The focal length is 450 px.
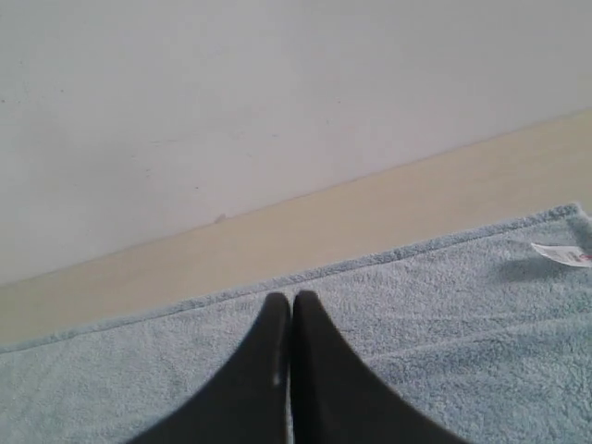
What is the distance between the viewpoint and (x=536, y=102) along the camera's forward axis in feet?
2.04

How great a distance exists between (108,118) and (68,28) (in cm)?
12.1

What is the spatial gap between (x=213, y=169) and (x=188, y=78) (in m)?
0.14

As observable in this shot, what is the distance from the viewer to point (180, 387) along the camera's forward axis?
0.43 m

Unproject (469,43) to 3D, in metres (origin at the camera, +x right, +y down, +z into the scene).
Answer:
(0.221, -0.201, 0.582)

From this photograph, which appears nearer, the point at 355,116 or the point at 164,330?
the point at 164,330

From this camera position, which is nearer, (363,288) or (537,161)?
(363,288)

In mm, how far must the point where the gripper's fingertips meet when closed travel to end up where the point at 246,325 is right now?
369

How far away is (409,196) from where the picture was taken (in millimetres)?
585

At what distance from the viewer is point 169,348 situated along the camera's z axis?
48.5 cm

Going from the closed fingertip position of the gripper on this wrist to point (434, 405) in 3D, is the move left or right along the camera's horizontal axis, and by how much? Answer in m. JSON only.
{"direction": "right", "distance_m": 0.097}

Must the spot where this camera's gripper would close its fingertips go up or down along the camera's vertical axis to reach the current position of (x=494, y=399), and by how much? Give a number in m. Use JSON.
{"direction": "down", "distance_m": 0.100}

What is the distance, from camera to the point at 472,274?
420 mm

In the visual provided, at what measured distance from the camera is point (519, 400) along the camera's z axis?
0.30 m

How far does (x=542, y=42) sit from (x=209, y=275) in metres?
0.52

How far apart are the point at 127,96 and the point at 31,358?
13.92 inches

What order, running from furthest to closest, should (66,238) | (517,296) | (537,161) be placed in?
(66,238), (537,161), (517,296)

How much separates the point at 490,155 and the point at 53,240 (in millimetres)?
671

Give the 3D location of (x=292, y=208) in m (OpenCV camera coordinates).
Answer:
(-0.003, 0.011, 0.675)

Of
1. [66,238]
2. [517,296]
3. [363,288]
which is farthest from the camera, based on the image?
[66,238]

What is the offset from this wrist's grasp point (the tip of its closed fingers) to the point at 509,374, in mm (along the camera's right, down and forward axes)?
(149, 88, 199)

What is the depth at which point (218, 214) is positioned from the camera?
71.2cm

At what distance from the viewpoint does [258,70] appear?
599mm

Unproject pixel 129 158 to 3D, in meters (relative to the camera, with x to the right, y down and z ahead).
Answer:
(-0.239, -0.062, 0.664)

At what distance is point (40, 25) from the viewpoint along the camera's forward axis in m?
0.57

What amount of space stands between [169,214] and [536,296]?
0.52 meters

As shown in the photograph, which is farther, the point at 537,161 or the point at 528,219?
the point at 537,161
